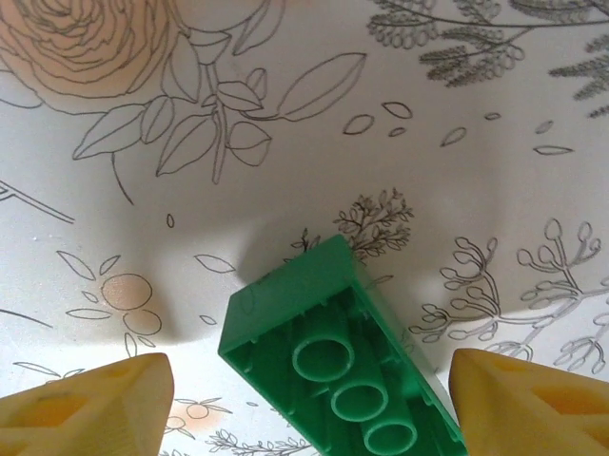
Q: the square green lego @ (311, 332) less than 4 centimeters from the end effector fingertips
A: yes
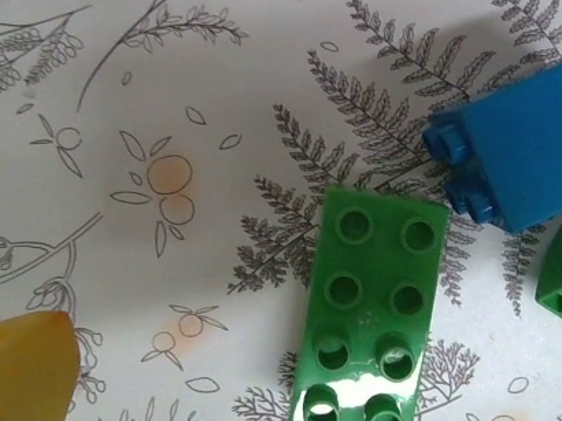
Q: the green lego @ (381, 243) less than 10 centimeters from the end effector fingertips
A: yes
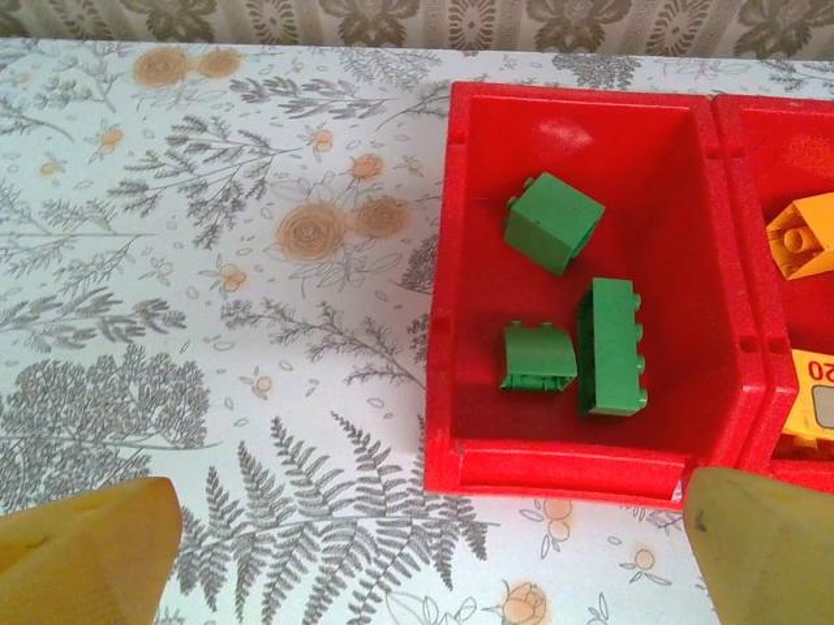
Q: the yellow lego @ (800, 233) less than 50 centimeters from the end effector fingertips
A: yes
